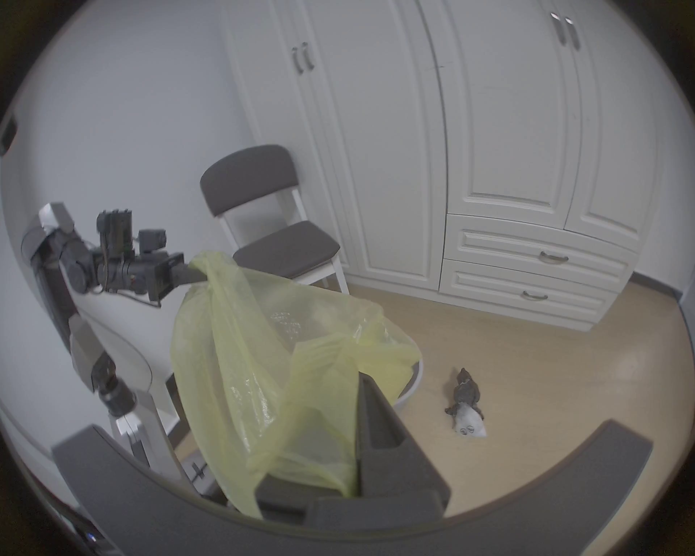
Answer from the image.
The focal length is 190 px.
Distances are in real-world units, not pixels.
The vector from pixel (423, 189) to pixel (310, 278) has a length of 46.6 centimetres.
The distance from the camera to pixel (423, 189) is 55.0 centimetres.
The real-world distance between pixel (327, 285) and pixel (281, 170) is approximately 65.1 centimetres.
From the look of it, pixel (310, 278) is 58.1 centimetres from the camera.
